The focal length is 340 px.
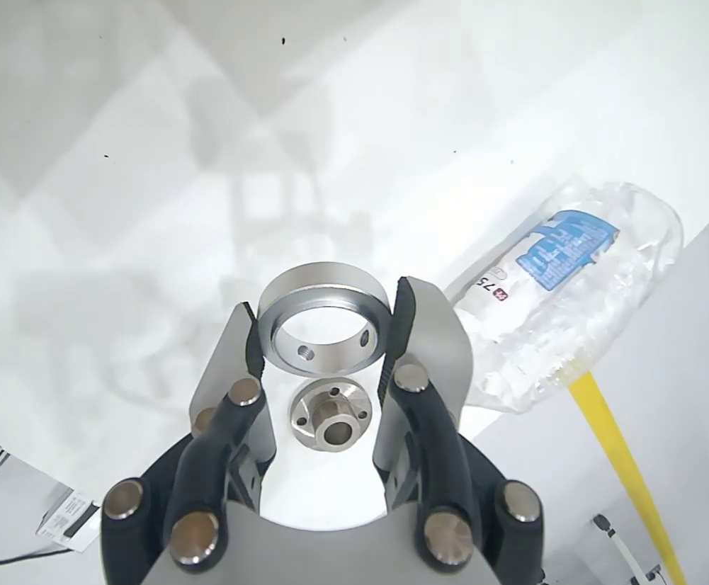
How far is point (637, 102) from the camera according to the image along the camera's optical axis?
215 millimetres

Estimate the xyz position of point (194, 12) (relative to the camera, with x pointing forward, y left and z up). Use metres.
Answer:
(0.143, 0.072, 0.125)

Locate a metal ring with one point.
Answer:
(319, 276)

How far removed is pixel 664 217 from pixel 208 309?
24.8 cm

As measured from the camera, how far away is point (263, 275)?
0.618 feet

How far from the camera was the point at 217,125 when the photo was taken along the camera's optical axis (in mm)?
160

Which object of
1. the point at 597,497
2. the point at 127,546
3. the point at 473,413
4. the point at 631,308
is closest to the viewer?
the point at 127,546

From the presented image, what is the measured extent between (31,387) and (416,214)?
23.3 centimetres

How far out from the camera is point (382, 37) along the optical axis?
167mm

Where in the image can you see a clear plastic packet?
(566, 291)

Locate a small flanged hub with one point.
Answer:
(329,416)

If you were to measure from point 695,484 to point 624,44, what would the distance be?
2.705 metres

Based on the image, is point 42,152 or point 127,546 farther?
point 42,152

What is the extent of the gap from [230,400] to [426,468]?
0.047 metres

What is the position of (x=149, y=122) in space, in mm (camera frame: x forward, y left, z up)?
(152, 96, 78)

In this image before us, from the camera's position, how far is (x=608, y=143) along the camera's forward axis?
0.718 ft

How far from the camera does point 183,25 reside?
14.4cm

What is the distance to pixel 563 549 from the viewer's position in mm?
1504

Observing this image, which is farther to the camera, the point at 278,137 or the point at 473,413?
the point at 473,413

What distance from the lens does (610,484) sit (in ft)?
4.942
